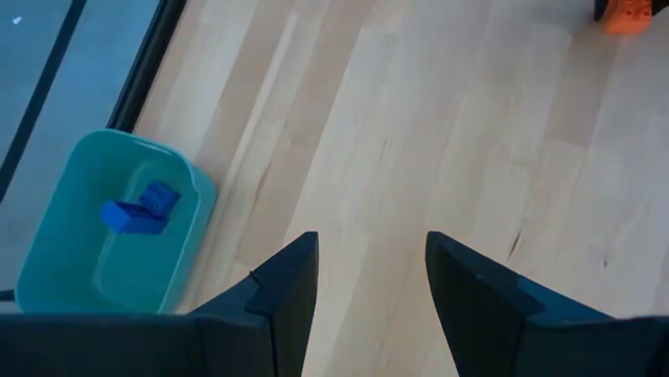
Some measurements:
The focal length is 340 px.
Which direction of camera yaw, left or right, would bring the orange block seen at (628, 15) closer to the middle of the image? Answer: right
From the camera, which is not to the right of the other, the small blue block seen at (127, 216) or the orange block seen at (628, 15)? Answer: the small blue block
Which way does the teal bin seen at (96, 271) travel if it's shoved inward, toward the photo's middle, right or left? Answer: right
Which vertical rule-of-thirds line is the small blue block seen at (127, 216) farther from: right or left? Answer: right
